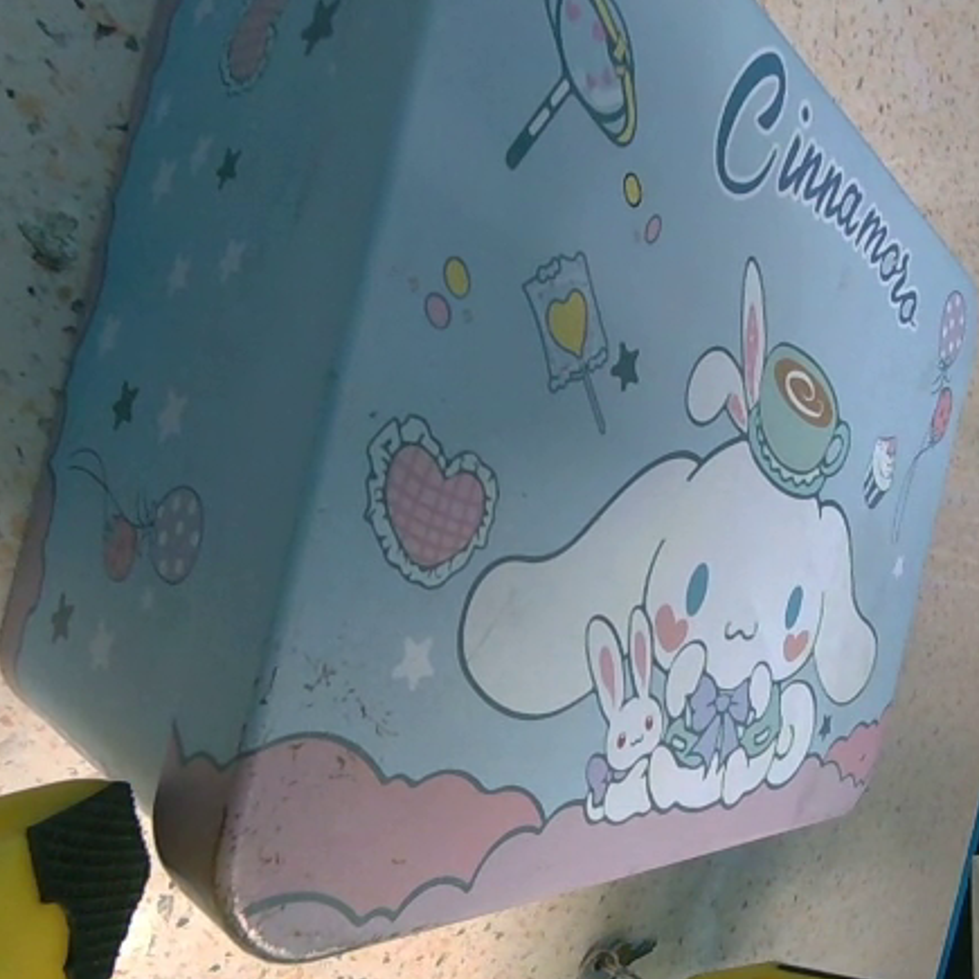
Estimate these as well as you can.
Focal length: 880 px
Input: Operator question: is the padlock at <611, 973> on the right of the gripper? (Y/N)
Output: Y.
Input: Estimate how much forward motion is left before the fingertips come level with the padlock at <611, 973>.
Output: 114 mm or so.
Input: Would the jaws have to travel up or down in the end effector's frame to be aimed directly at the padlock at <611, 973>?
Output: You'd move down.
